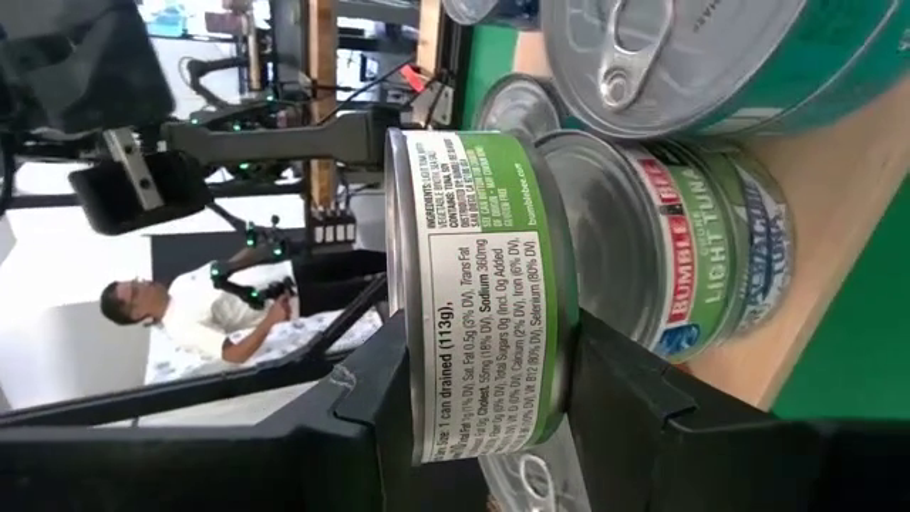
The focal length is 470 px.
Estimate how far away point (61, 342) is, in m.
3.16
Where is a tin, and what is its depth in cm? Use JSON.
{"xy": [481, 270], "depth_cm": 8.9}
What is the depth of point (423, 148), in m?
0.10
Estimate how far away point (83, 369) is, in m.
3.21
